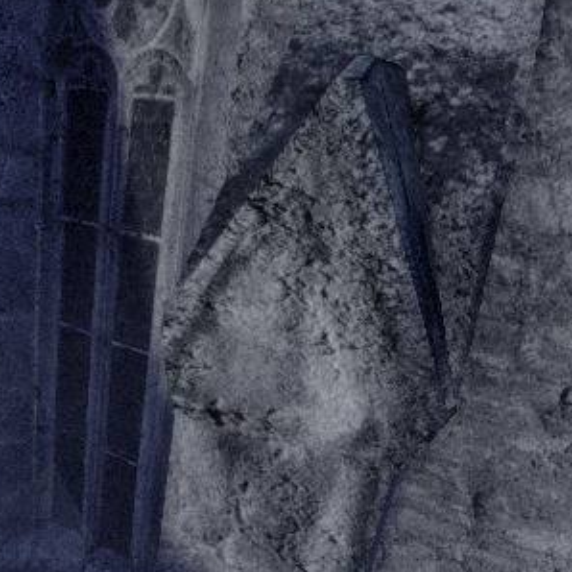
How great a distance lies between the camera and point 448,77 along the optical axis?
5.29 ft

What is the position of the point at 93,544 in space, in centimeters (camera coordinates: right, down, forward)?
(-117, 157, 344)

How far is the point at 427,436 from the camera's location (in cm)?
120

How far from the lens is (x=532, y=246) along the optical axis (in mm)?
2231

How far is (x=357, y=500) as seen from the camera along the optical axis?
130 centimetres

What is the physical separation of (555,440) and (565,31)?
1345 millimetres

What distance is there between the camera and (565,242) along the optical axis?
7.21 ft

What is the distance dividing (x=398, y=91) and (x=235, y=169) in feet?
1.32

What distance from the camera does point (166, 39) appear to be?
2809 millimetres

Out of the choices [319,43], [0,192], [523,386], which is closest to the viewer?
[319,43]

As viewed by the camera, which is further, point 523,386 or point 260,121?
point 523,386

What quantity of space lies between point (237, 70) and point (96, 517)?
255 cm

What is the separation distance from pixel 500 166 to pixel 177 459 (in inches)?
38.7

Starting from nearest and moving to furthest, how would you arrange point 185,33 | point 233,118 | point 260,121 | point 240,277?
point 240,277 < point 260,121 < point 233,118 < point 185,33

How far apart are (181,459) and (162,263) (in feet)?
5.53

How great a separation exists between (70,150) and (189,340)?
213 centimetres

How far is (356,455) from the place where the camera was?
1279mm

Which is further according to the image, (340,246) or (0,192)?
(0,192)

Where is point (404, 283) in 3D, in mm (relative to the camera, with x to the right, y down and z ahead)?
(207, 3, 1160)

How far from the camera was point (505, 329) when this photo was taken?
90.3 inches

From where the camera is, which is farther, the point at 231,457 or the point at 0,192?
the point at 0,192

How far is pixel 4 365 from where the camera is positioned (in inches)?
127

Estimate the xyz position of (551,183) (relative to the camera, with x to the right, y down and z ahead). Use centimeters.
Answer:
(85, -31, 219)
